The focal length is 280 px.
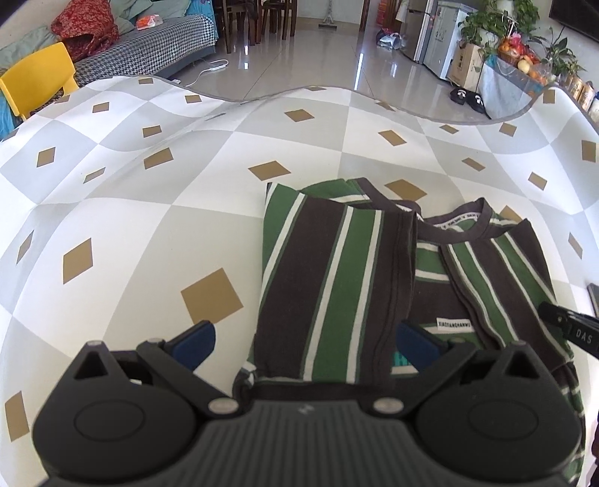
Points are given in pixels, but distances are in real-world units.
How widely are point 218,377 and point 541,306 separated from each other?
0.32 meters

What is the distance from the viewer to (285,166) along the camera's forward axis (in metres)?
0.35

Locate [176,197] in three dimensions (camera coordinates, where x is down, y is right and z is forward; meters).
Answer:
(-0.069, -0.146, 0.289)

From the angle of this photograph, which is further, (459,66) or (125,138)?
(459,66)

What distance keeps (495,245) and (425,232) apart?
9.8 cm

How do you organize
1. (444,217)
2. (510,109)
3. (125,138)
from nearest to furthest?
1. (444,217)
2. (125,138)
3. (510,109)

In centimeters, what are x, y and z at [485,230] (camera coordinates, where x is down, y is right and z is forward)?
(-3.3, 21.2, 28.0)

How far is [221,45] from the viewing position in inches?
65.65

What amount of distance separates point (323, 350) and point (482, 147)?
61.1cm

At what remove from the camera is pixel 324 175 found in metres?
0.34

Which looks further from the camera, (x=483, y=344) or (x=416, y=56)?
(x=416, y=56)

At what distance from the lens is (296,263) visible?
23.6 centimetres

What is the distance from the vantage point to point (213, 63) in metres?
1.46

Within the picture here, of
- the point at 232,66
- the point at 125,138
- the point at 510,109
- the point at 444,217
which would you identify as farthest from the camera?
the point at 232,66

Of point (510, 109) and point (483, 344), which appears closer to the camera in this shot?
point (483, 344)

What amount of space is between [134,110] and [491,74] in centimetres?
197.2

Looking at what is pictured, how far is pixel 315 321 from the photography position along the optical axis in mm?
209

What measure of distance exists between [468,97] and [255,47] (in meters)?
1.72

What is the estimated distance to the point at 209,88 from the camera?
1.19m

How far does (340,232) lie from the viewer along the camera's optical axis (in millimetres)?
256

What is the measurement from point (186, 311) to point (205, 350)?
4.01 inches

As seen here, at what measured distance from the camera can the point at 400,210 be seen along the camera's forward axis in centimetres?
26.8

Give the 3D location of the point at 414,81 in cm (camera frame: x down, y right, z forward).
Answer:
(-135.1, 83.4, 169.8)
